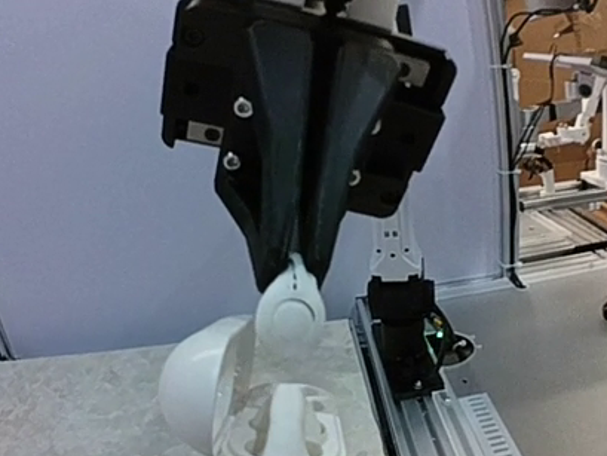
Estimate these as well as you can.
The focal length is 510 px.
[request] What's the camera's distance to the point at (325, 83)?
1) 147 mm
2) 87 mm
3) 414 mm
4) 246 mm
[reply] 1)
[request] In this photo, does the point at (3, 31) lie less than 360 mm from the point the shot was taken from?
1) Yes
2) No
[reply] 2)
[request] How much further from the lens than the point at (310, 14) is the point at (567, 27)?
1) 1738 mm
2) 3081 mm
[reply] 2)
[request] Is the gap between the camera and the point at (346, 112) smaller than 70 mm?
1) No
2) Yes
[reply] 1)
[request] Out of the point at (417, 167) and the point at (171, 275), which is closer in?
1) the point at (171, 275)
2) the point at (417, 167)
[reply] 2)
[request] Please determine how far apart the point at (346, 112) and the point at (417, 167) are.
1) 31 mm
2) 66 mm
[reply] 2)
